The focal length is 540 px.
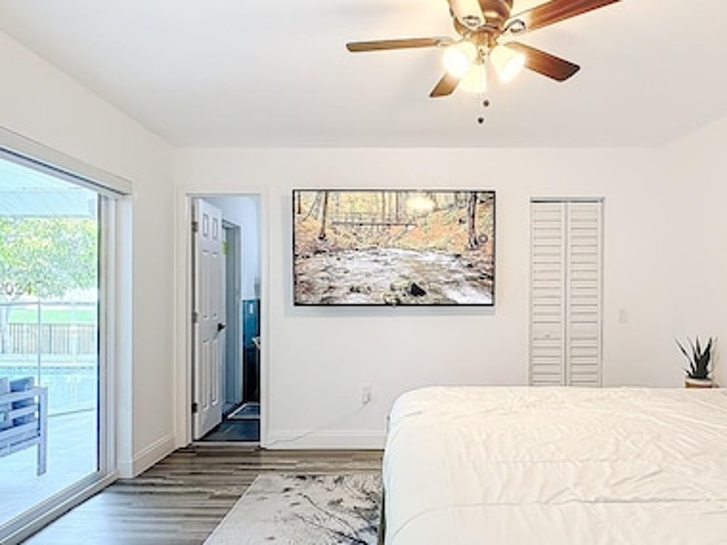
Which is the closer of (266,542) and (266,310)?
(266,542)

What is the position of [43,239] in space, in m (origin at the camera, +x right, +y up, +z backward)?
(-1.81, 0.18, -3.21)

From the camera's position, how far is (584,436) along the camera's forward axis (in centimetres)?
187

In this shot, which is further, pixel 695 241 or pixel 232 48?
pixel 695 241

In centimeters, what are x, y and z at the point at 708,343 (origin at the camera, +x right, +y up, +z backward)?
(244, -50, -363)

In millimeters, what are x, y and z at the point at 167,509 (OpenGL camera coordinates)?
(-1123, -1378, -3164)

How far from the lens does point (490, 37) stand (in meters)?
2.08

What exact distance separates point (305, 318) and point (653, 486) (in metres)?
3.28

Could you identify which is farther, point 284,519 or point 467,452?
point 284,519

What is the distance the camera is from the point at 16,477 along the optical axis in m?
3.05

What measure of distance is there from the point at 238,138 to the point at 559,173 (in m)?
2.55

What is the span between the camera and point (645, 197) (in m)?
4.25

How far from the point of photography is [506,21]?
6.67 ft

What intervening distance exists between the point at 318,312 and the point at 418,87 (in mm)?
2014

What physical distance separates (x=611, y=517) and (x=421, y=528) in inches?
17.0

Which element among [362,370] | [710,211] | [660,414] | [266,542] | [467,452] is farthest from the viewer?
[362,370]

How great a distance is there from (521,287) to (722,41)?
7.33 feet

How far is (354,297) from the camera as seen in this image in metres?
4.28

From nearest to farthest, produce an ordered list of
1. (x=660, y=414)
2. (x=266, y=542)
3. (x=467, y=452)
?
(x=467, y=452) → (x=660, y=414) → (x=266, y=542)

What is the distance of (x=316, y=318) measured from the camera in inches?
173

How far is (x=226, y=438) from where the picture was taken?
467 cm

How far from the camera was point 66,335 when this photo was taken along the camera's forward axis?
341 centimetres

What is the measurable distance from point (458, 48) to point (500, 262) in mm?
2438
